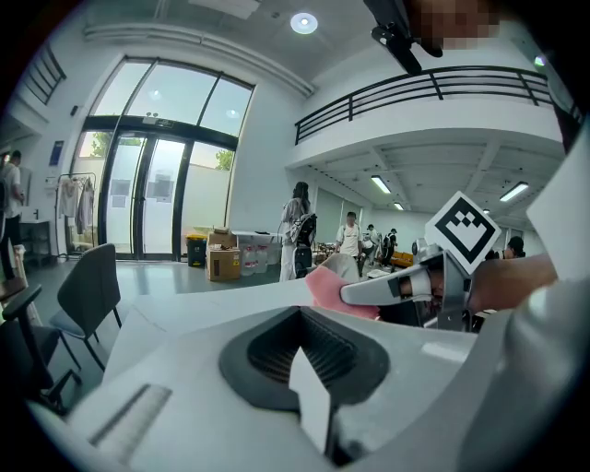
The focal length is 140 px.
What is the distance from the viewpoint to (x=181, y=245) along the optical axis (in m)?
2.20

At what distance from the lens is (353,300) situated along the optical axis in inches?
5.92

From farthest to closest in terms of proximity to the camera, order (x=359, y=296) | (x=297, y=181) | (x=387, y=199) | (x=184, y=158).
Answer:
(x=387, y=199)
(x=297, y=181)
(x=184, y=158)
(x=359, y=296)

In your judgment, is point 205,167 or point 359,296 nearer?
point 359,296

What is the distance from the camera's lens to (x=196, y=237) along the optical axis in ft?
7.00

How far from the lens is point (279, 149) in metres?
2.82

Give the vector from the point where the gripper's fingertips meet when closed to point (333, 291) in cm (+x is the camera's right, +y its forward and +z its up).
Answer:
(4.0, 6.5, -1.7)

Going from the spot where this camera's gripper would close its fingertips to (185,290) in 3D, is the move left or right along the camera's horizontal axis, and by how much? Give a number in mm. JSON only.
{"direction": "left", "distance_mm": 1435}

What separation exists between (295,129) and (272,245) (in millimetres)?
2884

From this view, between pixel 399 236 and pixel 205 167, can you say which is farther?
pixel 399 236

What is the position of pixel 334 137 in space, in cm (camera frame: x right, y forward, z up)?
(62.2, 198.3, 167.9)

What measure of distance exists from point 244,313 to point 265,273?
2228 mm

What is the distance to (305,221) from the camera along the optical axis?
154.5 centimetres

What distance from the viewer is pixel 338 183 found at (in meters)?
4.20

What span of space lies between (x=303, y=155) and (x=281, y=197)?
1028mm

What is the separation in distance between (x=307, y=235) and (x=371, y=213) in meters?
5.08

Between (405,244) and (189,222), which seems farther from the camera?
(405,244)

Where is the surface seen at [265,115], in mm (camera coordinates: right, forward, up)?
(-701, 2457, 2726)

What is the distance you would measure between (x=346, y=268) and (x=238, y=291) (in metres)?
0.93

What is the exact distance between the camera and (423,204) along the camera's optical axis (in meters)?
3.94

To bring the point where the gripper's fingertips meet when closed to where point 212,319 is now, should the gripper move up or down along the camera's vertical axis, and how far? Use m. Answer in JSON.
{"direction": "down", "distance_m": 0.139}

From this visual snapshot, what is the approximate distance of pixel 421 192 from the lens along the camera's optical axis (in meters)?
3.11

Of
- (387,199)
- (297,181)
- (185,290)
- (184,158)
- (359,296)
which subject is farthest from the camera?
(387,199)

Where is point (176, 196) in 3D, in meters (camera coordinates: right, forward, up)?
(-2.169, 2.005, 0.756)

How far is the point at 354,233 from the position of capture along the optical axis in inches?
99.79

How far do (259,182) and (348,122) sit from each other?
2.01 m

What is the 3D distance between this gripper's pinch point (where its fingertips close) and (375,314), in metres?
0.10
